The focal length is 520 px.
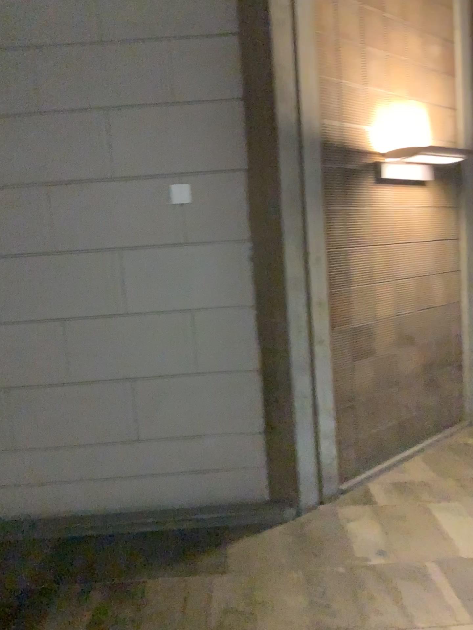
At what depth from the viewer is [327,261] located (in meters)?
3.26

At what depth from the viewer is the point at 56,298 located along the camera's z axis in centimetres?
316

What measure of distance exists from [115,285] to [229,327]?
728 mm

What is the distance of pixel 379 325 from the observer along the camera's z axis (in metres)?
3.65

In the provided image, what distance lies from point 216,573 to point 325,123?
2599 mm

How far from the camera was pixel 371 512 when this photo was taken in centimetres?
308

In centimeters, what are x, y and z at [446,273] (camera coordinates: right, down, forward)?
(172, -29, 428)

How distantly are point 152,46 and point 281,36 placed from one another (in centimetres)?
73

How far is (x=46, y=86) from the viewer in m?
3.03

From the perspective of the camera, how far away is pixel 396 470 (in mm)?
3641

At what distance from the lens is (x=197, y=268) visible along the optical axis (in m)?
3.15

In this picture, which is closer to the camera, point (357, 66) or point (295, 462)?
point (295, 462)

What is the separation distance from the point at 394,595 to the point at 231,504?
1144mm

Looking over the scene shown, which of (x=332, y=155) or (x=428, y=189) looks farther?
(x=428, y=189)

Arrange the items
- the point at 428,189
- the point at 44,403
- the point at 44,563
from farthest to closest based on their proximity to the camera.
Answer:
the point at 428,189, the point at 44,403, the point at 44,563

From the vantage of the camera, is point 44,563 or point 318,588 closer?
point 318,588

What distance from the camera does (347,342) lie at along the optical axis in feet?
11.2

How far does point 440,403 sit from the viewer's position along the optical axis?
169 inches

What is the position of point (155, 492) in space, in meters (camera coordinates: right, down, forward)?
(-0.50, 1.15, 3.28)

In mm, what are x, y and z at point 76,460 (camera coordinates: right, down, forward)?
(-992, 950, 3268)

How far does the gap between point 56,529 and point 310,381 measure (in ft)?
5.65

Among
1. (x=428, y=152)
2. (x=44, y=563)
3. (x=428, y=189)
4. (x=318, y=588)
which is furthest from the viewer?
(x=428, y=189)

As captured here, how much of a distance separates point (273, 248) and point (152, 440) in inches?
55.2
